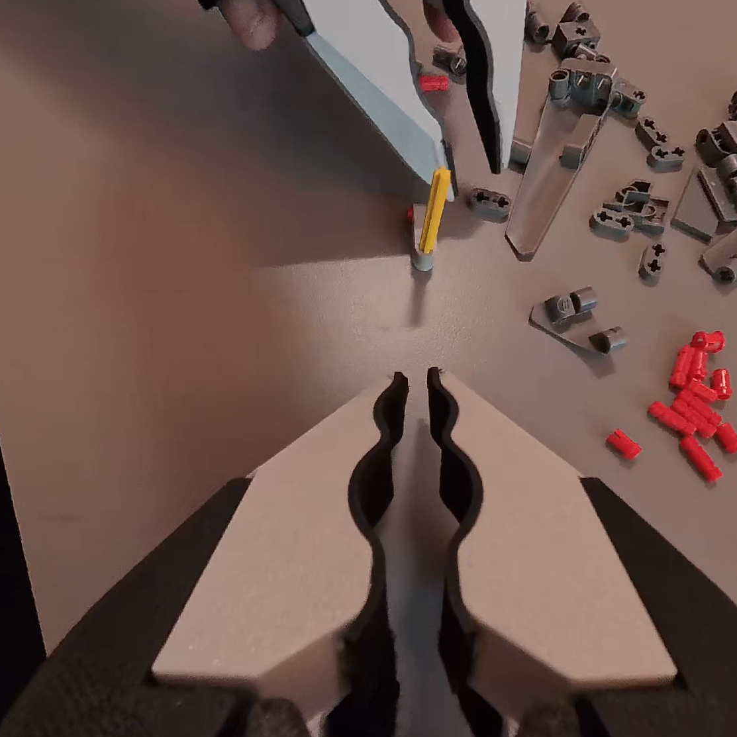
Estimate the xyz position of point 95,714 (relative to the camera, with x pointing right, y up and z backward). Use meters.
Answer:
(-0.030, -0.039, -0.058)

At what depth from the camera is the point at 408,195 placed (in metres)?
0.199

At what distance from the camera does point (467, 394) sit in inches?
4.63

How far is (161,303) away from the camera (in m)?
0.177

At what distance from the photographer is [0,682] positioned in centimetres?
27.8

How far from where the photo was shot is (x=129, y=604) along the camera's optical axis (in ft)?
0.236

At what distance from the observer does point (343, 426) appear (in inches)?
4.26

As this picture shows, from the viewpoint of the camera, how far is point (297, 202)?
0.195 metres

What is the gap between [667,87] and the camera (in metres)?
0.229

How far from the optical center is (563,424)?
0.536ft
